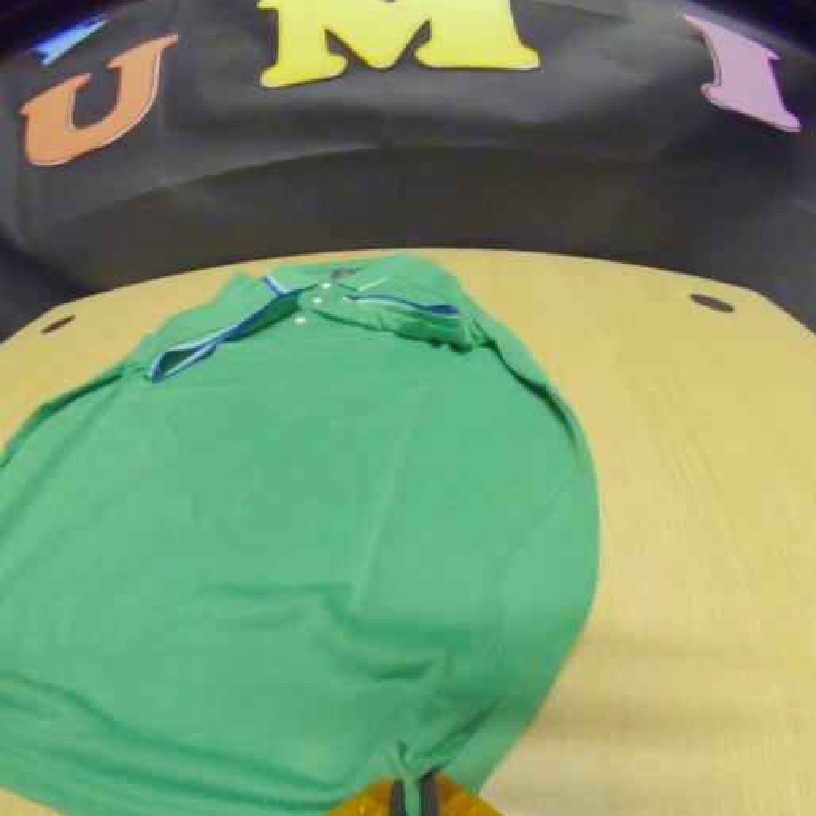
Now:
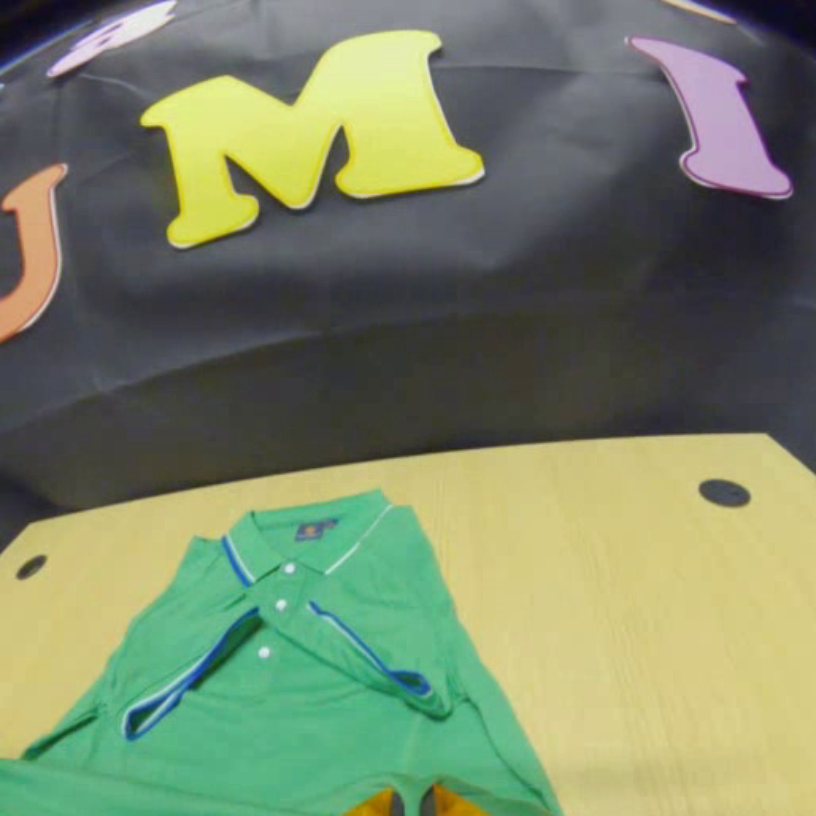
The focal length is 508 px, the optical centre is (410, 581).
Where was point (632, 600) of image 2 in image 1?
[622, 331]
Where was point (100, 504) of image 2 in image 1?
[134, 287]
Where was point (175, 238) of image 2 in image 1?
[266, 80]
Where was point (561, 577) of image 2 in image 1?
[563, 313]
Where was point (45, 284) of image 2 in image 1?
[131, 116]
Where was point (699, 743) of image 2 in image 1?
[681, 403]
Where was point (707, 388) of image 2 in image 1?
[705, 245]
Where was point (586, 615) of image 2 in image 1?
[583, 331]
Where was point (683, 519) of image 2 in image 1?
[670, 309]
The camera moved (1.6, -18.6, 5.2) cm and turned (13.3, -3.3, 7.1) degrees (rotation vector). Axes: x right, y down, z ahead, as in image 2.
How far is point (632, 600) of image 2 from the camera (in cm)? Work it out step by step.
Same point in image 1: (622, 331)
Lens distortion: too large to triangulate
Depth by eye: about 33.2 cm
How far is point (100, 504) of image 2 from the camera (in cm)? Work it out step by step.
Same point in image 1: (134, 287)
Lens distortion: too large to triangulate
Depth by eye: about 65.4 cm
